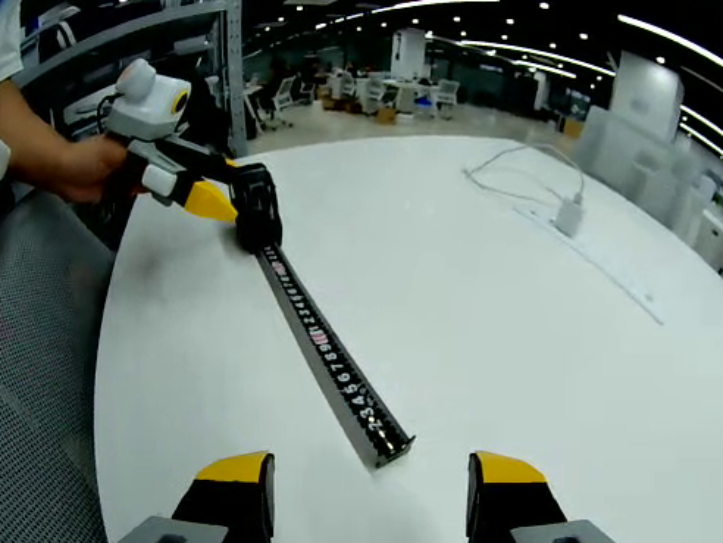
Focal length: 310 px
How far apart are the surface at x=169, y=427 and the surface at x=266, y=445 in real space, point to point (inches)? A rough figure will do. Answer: About 3 in.
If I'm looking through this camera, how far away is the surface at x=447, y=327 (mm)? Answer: About 247 mm.
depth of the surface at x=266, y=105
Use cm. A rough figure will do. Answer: About 386 cm.
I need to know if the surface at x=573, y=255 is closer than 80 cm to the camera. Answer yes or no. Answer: Yes.
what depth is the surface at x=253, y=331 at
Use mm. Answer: About 235 mm.
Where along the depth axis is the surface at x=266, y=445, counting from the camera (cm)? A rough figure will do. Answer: About 16 cm.
